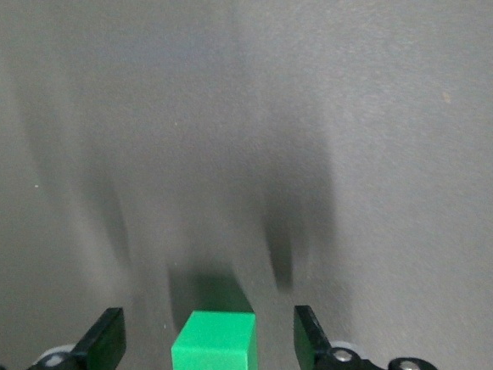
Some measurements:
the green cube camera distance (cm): 14.6
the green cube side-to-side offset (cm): 0.3 to the right
